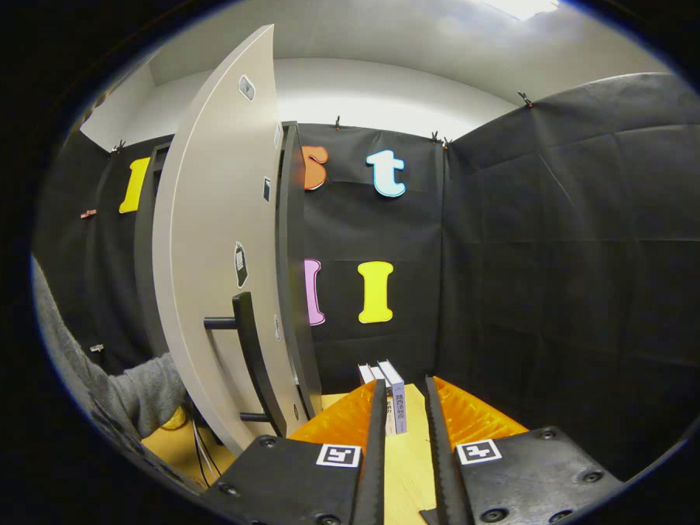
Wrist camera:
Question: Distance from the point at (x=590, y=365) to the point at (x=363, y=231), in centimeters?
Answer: 99.5

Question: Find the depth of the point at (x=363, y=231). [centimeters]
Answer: 101.8

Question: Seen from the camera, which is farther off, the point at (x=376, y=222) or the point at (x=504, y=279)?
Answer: point at (x=376, y=222)

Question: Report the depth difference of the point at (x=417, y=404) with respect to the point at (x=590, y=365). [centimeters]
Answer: 31.1

